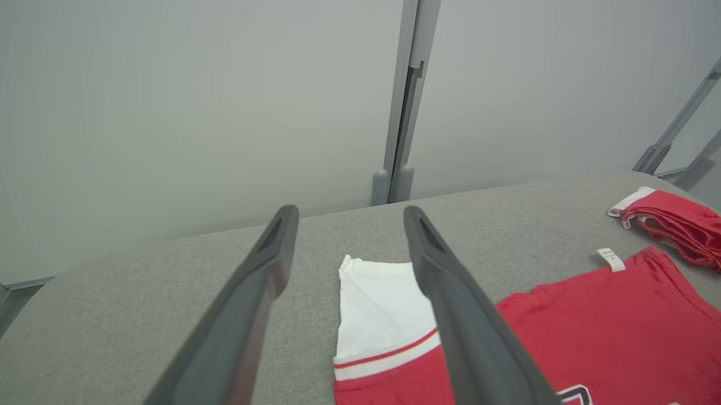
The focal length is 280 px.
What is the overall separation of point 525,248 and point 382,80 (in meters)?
0.409

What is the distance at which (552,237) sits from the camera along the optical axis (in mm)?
379

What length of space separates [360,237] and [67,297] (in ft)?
1.192

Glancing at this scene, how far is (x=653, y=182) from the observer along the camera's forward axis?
1.674 ft

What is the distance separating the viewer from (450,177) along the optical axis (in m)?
0.825

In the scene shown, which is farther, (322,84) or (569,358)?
(322,84)

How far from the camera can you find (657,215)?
0.366 metres

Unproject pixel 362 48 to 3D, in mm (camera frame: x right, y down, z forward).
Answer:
(4, -274, 515)

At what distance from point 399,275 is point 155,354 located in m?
0.260

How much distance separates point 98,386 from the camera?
23.4 cm

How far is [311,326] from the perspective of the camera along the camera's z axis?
10.98 inches

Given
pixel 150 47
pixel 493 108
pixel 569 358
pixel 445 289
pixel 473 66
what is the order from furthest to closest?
pixel 493 108 > pixel 473 66 > pixel 150 47 > pixel 569 358 > pixel 445 289

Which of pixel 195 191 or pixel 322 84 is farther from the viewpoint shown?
pixel 195 191

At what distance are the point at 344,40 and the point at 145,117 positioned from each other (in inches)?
15.25

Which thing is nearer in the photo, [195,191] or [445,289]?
[445,289]

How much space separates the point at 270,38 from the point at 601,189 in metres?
0.642

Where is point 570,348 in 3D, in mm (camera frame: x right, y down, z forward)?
(205, 151, 260)

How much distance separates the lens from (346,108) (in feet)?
1.921

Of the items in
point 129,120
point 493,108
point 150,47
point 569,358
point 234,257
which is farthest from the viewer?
point 493,108

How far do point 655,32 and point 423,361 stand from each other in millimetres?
1012

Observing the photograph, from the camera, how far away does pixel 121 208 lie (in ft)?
1.939

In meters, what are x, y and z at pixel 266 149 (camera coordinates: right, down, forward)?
(-0.203, -0.096, 0.596)

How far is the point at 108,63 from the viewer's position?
41.9 cm
